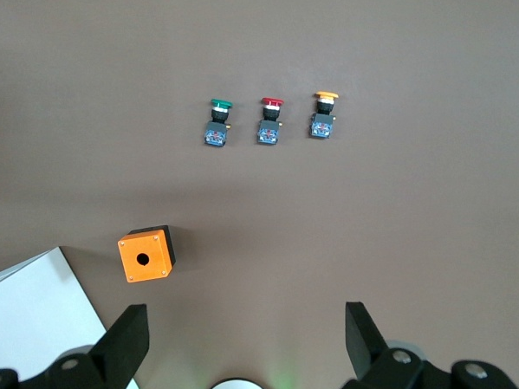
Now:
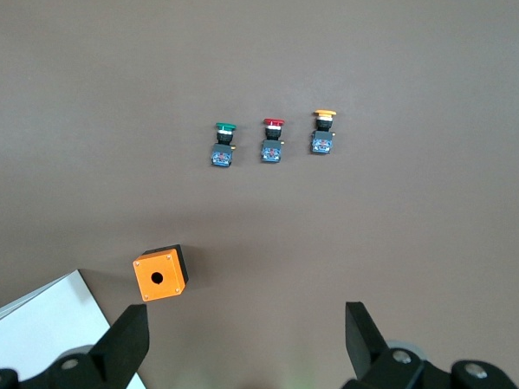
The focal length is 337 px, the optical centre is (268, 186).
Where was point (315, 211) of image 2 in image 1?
[310, 197]
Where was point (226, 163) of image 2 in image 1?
[220, 142]
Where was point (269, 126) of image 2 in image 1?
[268, 105]
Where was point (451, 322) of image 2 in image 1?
[439, 314]
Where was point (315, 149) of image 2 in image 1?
[314, 133]
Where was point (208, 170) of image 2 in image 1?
[201, 148]
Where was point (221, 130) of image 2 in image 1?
[216, 107]
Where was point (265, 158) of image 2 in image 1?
[261, 139]
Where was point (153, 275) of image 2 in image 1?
[139, 256]
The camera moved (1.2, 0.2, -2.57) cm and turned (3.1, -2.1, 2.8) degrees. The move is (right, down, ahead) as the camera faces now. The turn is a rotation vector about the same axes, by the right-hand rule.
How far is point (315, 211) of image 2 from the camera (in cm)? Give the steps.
Match in image 1: (310, 197)
Lens distortion: small
With the camera's turn undone = (310, 197) rotated by (-3.1, 2.1, -2.8) degrees = (324, 213)
Disparity in x = 324 - 315 = 9 px, too small to triangulate
Estimated depth ~ 64.8 cm
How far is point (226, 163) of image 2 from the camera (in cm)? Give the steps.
Match in image 1: (220, 142)
Lens distortion: small
With the camera's turn undone = (220, 142) rotated by (-3.1, 2.1, -2.8) degrees = (231, 163)
Disparity in x = 231 - 226 = 5 px, too small to triangulate
Estimated depth ~ 61.0 cm
